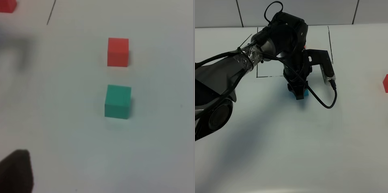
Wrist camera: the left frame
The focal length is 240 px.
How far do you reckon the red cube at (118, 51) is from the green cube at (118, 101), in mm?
120 millimetres

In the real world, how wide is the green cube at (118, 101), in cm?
4.1 centimetres

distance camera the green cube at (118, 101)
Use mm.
387 millimetres

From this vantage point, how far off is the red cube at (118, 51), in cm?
46.2 centimetres

